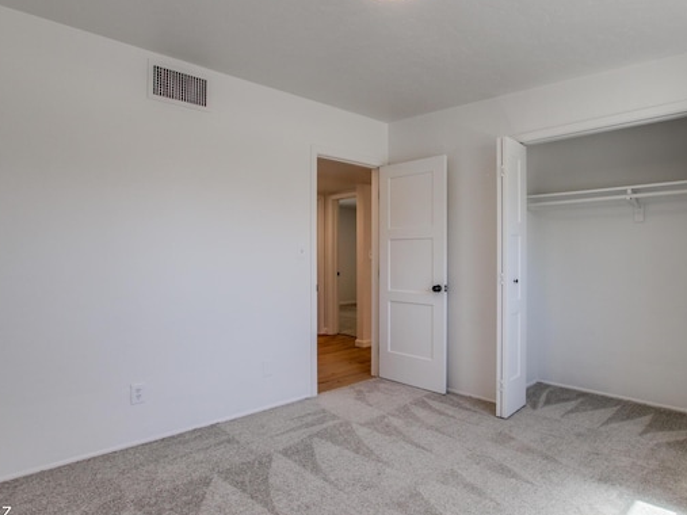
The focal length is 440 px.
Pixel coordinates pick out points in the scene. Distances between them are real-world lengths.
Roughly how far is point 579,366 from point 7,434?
14.1ft

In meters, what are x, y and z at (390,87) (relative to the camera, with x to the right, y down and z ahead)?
(0.36, -1.32, 3.42)

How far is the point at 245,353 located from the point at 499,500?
75.6 inches

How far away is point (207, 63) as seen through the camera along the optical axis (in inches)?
116

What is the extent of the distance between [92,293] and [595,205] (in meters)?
3.97

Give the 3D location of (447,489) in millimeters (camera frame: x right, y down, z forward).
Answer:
(538, 1204, 2331)

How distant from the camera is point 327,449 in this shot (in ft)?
9.08

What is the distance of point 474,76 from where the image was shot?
3233 millimetres

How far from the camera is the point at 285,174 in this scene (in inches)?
140

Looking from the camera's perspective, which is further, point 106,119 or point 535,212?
point 535,212

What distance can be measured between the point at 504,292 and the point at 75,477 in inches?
118

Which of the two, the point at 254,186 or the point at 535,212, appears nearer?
the point at 254,186

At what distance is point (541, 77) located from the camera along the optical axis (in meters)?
3.26

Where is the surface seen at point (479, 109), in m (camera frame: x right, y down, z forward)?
(1.15, -1.27, 3.80)

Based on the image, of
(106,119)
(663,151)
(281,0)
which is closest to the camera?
(281,0)

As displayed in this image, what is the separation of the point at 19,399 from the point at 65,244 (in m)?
0.86

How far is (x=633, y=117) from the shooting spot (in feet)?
9.98

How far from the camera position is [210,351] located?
312 centimetres

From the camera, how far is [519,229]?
3608 millimetres

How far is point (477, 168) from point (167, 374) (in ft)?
9.63

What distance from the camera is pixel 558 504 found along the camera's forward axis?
2.23 m

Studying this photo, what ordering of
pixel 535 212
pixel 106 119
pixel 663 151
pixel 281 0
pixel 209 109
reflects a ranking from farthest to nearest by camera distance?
pixel 535 212 > pixel 663 151 > pixel 209 109 > pixel 106 119 > pixel 281 0

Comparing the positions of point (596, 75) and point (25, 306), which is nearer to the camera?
point (25, 306)
